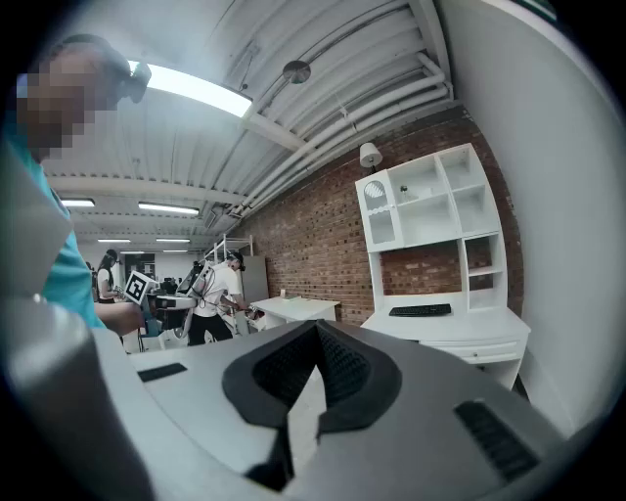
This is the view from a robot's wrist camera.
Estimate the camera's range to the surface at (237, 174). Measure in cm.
234.3

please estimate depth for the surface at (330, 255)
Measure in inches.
72.5

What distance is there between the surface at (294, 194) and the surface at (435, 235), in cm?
199.7

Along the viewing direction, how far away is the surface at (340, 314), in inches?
68.5

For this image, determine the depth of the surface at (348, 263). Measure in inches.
65.7

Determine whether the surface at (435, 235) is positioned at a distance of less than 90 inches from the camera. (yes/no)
Yes

